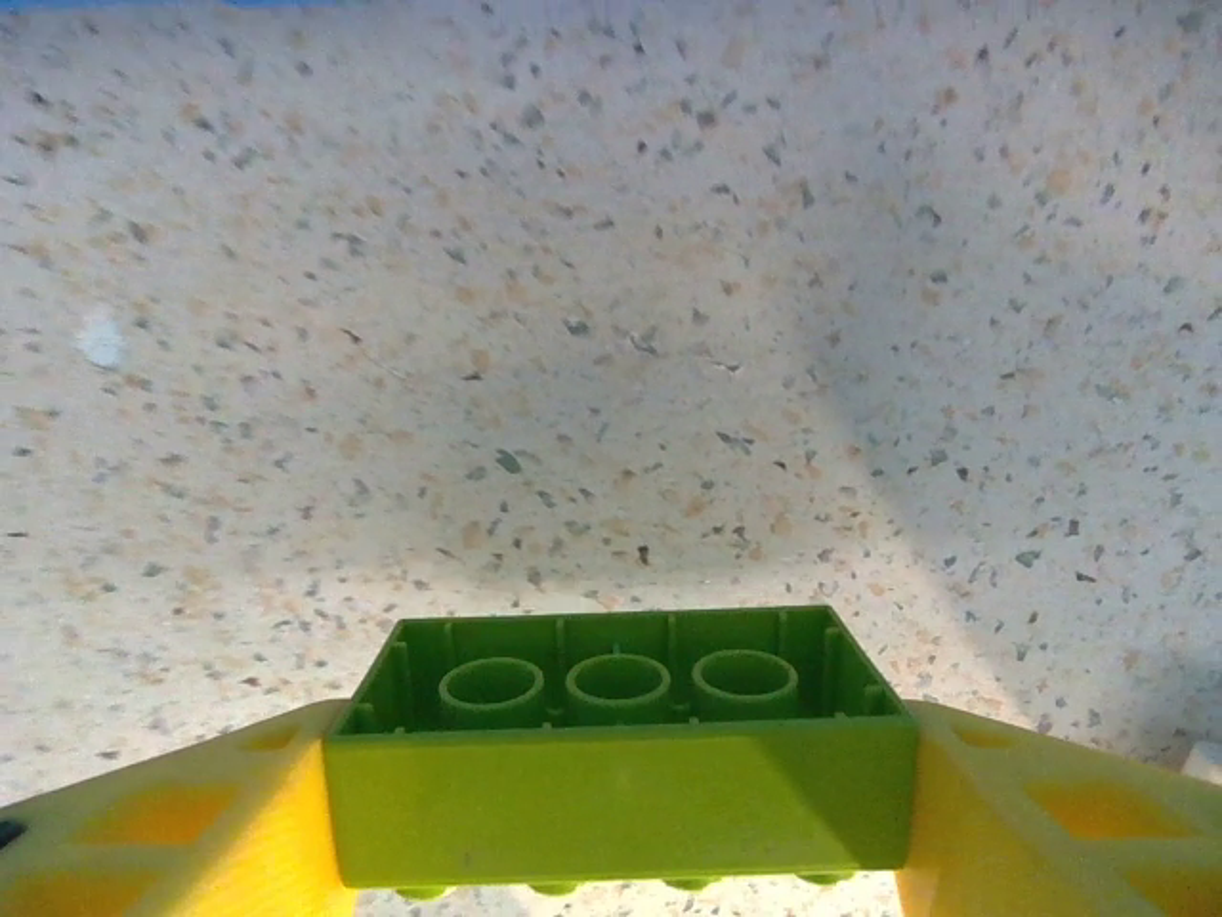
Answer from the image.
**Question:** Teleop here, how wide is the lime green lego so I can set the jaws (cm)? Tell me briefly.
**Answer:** About 3.5 centimetres.

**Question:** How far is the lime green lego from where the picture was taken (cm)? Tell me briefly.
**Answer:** Estimated at 7.8 centimetres.

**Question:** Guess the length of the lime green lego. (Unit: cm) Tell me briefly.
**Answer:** It's about 6.4 centimetres long.

